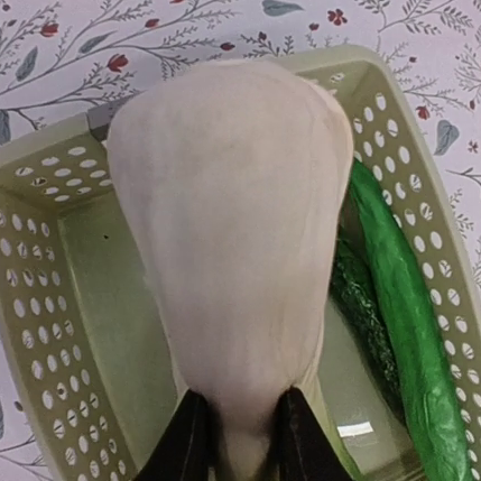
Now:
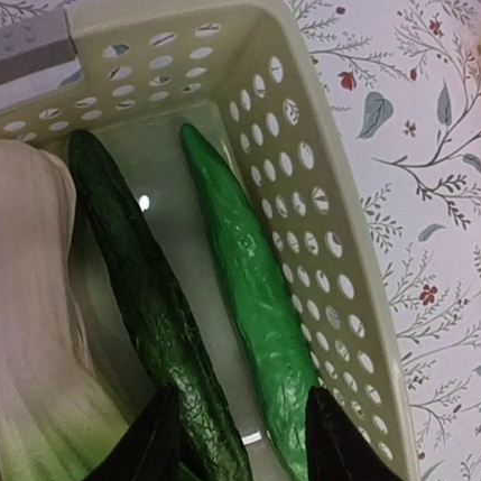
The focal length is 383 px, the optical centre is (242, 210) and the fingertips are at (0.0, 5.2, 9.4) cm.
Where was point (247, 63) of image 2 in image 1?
[359, 98]
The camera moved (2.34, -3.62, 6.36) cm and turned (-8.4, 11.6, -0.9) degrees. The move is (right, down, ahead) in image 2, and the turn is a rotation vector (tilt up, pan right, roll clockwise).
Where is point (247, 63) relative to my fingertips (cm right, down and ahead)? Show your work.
In image 1: (359, 98)
Lens distortion: too large to triangulate
Estimated depth ≈ 13.3 cm
Right of the camera ≈ 0.2 cm
Down from the camera ≈ -5.4 cm
From the fingertips = (right, down, depth) - fingertips = (0.2, -5.4, 13.3) - (0.0, 5.2, 9.4) = (0.2, -10.6, 3.9) cm
Is that point where the fingertips would close? no
